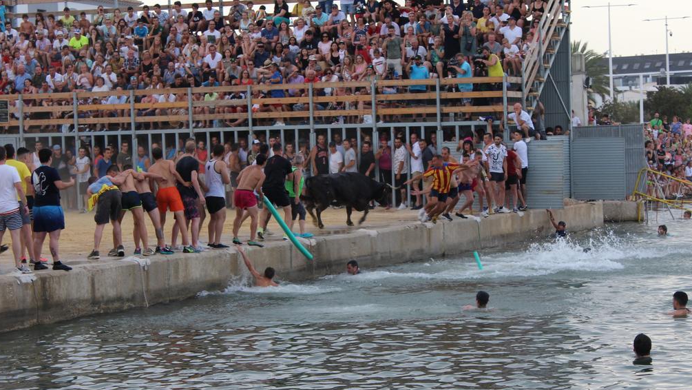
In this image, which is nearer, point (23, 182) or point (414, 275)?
point (23, 182)

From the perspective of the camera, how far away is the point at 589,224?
83.0ft

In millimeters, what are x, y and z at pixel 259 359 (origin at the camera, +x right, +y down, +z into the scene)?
(-901, 1719, 11240)

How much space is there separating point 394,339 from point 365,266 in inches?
258

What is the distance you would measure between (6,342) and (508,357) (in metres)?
5.67

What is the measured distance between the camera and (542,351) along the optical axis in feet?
37.2

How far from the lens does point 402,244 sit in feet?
64.4

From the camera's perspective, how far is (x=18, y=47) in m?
29.9

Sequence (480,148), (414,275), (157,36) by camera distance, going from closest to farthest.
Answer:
1. (414,275)
2. (480,148)
3. (157,36)

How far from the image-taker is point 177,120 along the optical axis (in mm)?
26975

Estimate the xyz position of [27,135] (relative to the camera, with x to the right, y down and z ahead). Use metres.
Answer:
(-8.34, -1.56, 28.14)

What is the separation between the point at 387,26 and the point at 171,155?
6385 mm

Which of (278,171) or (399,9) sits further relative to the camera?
(399,9)

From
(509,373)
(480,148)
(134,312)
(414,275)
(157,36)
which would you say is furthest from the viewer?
(157,36)

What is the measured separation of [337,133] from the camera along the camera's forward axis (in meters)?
25.3

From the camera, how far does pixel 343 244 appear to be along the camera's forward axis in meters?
18.4

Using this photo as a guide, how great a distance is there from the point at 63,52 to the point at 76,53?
1.15ft

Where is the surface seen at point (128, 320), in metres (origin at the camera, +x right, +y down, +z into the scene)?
(-2.78, 1.60, 13.69)

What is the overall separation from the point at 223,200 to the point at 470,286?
396 cm

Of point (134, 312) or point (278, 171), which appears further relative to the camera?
point (278, 171)

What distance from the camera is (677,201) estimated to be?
27.4m

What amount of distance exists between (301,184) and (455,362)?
8190 mm

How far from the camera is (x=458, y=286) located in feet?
53.3
